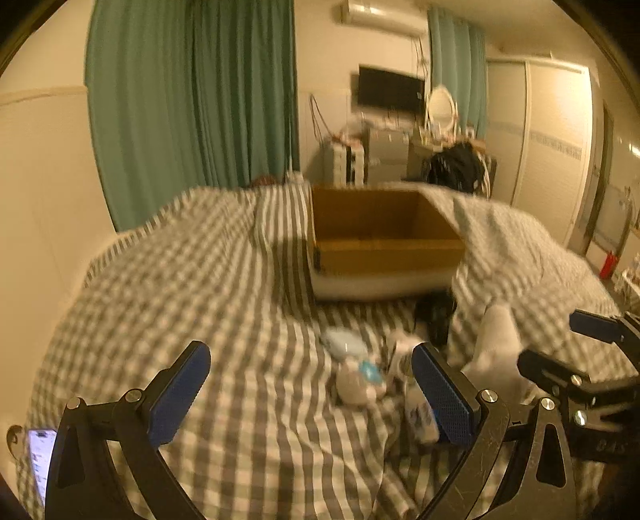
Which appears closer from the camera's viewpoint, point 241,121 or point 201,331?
point 201,331

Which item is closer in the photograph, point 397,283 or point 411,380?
point 411,380

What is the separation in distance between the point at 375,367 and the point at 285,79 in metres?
2.448

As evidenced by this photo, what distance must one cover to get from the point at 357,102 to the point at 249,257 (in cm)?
226.6

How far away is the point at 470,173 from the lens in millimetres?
1214

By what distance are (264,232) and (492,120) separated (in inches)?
126.15

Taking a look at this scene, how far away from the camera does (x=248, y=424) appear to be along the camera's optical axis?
0.145 metres

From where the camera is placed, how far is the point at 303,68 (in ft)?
5.466

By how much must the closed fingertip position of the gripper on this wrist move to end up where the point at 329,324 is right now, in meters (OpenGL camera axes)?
(0.026, -0.033, -0.196)

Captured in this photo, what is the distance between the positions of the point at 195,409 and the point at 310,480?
0.095 m

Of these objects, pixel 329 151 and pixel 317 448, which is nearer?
pixel 317 448

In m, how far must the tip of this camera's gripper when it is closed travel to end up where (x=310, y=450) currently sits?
0.099

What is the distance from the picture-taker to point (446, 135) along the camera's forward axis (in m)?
1.988

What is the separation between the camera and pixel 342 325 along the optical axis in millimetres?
321

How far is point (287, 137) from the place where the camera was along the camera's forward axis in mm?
2111

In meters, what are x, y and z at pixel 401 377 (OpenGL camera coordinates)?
(0.090, -0.102, -0.216)

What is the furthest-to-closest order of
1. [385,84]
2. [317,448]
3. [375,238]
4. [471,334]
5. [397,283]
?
[385,84] → [375,238] → [397,283] → [471,334] → [317,448]

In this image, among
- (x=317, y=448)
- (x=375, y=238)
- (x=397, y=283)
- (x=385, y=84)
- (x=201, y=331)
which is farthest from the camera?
(x=385, y=84)

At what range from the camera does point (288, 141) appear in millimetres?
2134

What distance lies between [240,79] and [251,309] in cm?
235.0

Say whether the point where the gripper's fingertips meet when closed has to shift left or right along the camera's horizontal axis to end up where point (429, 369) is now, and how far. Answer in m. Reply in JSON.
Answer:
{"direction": "right", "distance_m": 0.052}

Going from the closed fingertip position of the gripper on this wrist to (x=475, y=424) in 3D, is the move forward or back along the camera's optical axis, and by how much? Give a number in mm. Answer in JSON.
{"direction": "back", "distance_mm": 76}

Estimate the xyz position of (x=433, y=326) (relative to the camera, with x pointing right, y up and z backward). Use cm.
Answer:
(15.7, -6.7, -28.4)

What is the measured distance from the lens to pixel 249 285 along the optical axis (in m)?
0.312

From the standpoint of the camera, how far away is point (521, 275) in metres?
0.258

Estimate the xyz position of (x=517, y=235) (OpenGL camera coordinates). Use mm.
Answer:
(456, 84, -393)

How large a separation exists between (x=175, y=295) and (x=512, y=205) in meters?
3.076
